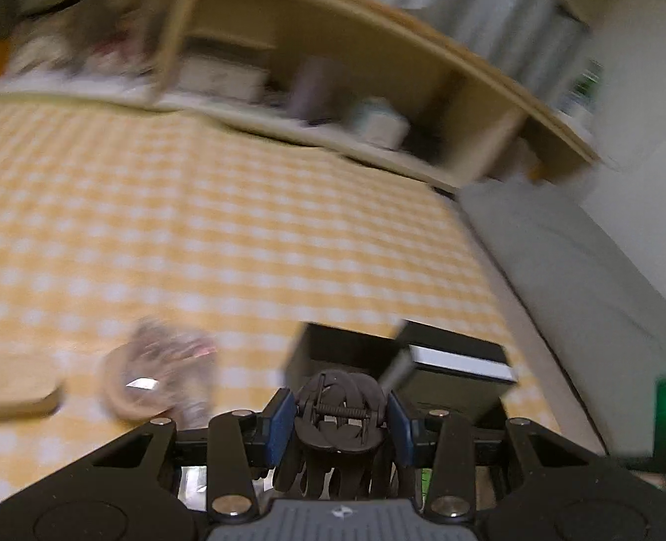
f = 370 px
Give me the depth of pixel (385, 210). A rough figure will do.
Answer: 63 cm
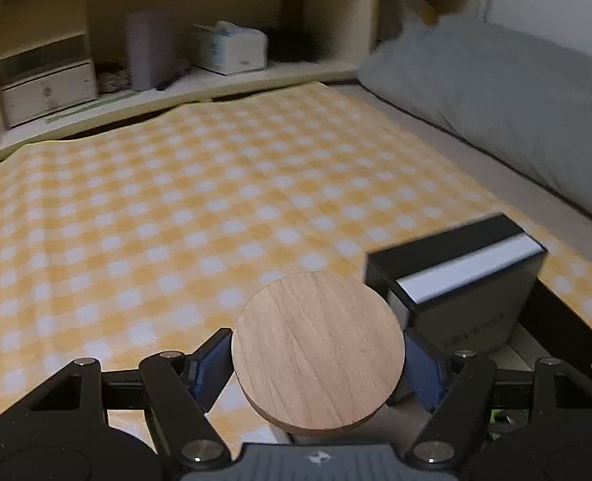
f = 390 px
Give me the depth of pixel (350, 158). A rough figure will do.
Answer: 49 cm
